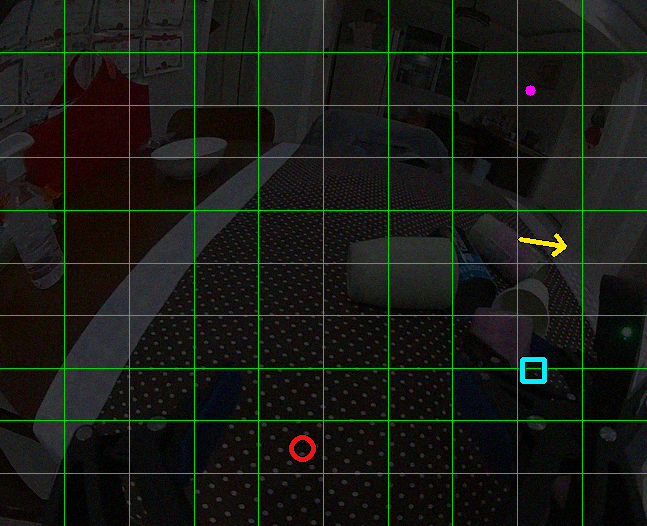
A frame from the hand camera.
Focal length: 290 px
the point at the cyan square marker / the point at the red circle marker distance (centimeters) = 27
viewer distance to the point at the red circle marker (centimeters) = 18
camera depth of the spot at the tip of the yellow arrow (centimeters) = 236
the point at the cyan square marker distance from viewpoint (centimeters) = 25
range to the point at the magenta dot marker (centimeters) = 329
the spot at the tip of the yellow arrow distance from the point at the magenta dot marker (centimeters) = 305
